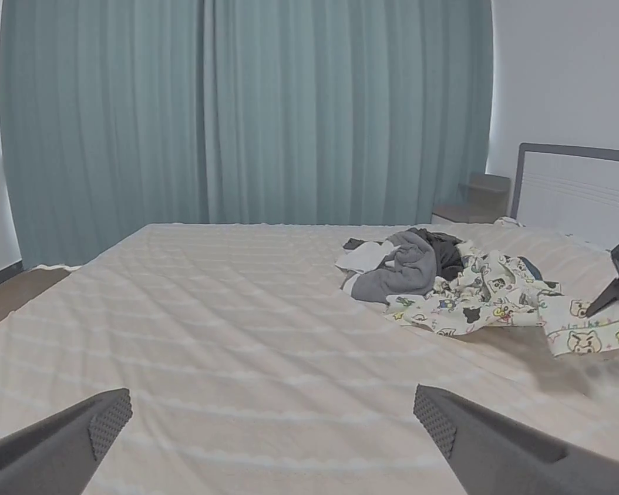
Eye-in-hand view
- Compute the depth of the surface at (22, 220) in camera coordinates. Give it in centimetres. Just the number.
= 163.3
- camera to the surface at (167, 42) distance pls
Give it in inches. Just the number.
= 54.3
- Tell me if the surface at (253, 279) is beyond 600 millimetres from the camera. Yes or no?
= yes
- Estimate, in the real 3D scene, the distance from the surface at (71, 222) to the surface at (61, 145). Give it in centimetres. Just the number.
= 53.0
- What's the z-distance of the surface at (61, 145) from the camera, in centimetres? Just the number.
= 150.7
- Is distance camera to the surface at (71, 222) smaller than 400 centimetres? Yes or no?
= yes
